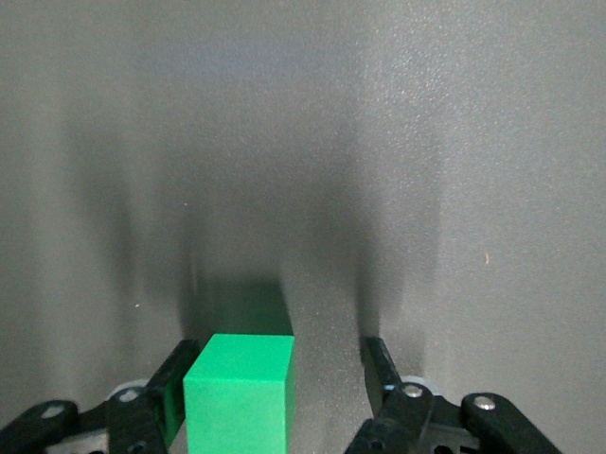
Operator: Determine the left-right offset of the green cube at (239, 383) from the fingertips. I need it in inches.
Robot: Left: 0.5 in.
